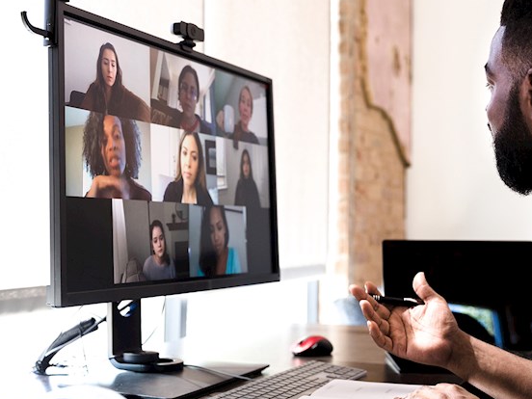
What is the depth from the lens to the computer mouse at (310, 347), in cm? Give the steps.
Opposite edges: (292, 348), (333, 348)
True span across the view: about 9.5 cm
Apparent span = 333 - 292 = 41 px
Focal length: about 800 px
Depth = focal length * true span / apparent span = 800 * 9.5 / 41 = 185.4 cm
